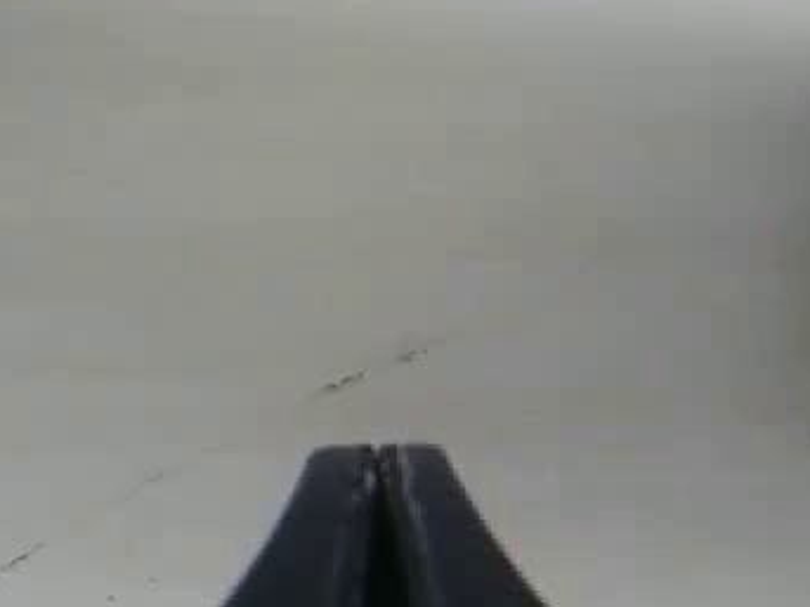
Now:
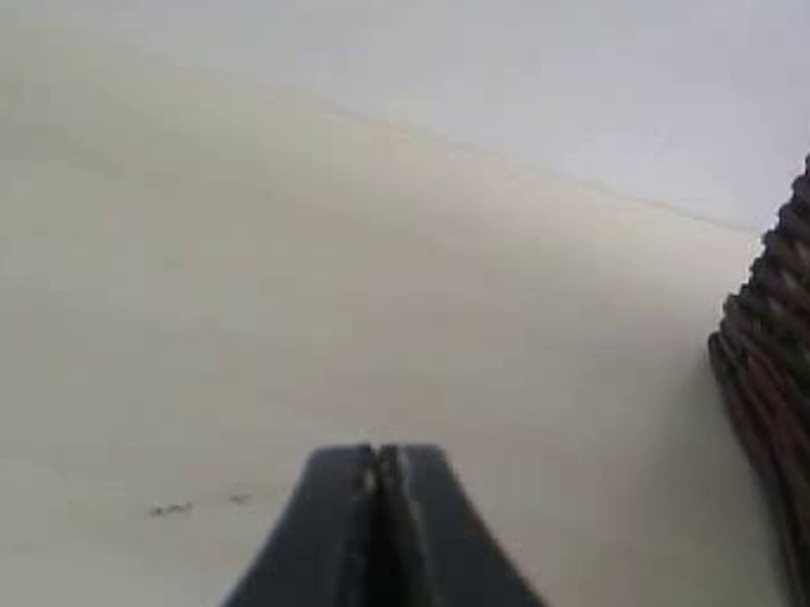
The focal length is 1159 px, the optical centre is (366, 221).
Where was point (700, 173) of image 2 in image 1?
out of view
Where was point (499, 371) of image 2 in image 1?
[644, 168]
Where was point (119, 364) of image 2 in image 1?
[262, 261]
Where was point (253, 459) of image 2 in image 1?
[413, 316]
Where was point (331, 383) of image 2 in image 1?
[474, 225]
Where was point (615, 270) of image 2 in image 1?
[746, 33]
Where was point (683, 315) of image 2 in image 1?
out of view
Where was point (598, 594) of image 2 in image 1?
[797, 358]
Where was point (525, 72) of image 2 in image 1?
out of view
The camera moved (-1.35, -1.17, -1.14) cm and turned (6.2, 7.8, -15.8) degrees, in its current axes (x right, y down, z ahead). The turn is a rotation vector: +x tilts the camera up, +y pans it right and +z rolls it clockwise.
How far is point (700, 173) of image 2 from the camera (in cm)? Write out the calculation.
Match in image 1: out of view, so can't triangulate
Depth by eye ~ 71.9 cm
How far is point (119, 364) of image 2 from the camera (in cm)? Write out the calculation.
Match in image 1: (262, 261)
Lens distortion: small
Corrected for the turn = (262, 261) rotated by (-6.2, -7.8, 15.8) degrees = (75, 335)
Parallax in x = 75 - 119 = -44 px
Pixels from centre = 75 - 366 = -291 px
Depth = (focal length * move right - pixels from centre * move ahead) / parallax = (1159 * (-1.35) - (-291) * (-1.14)) / (-44) = (-1564.65 - 331.74) / (-44) = -1896.39 / (-44) = 43.1 cm
